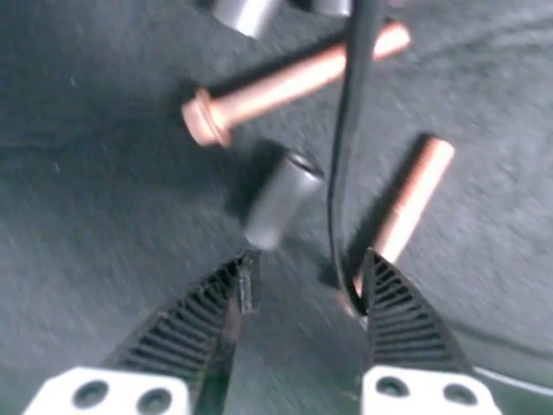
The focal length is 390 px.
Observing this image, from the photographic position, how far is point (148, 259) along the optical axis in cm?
18.9

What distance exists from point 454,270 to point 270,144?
3.80 inches

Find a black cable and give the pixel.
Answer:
[350,130]

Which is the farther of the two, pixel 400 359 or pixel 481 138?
pixel 481 138

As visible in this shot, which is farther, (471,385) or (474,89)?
(474,89)

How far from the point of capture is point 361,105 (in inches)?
5.81

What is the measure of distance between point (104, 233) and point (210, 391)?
121 millimetres

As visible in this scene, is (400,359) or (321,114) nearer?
(400,359)

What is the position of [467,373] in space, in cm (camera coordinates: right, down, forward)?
(4.0, 3.5, 8.0)

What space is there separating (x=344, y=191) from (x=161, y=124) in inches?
3.20

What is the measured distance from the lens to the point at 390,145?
6.06 inches

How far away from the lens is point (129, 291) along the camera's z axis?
197mm

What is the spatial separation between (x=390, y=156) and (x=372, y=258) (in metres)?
0.051

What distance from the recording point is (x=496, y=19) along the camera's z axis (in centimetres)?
13.2

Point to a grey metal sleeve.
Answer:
(281, 199)

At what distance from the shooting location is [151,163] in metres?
0.171

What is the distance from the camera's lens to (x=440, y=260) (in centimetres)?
16.9

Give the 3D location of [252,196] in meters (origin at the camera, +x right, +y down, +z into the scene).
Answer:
(-0.008, -0.002, 0.169)

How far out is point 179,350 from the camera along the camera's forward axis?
92 millimetres
